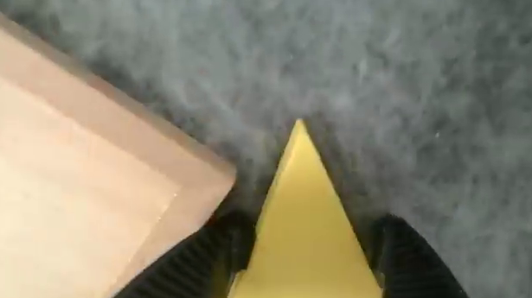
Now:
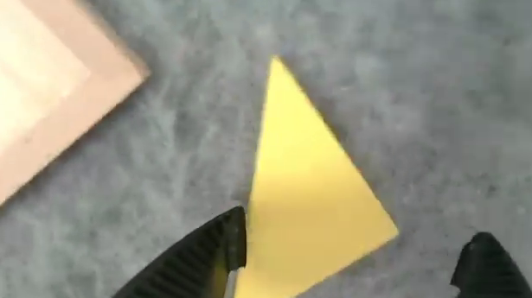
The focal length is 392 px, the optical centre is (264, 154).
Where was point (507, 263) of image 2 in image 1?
on the gripper
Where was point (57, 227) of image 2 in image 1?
out of view
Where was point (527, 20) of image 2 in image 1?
out of view
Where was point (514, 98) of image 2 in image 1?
out of view
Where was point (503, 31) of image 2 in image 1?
out of view
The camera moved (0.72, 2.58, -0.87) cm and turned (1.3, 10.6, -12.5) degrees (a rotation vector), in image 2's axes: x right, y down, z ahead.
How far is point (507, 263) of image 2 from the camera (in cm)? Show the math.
Same point in image 1: it moves with the camera, so can't triangulate
Depth ≈ 9.9 cm
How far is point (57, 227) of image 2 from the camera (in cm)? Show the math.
Same point in image 1: out of view, so can't triangulate
Depth ≈ 13.1 cm
